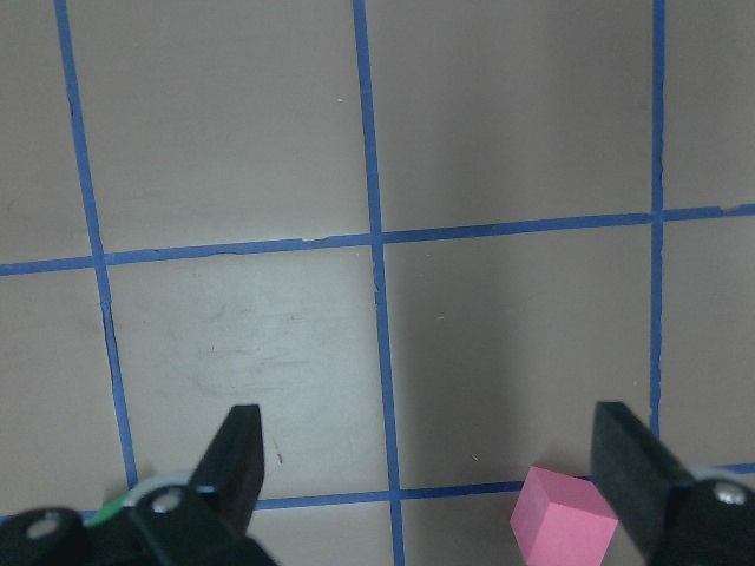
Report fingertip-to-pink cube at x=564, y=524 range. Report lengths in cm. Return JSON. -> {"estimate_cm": 35.3}
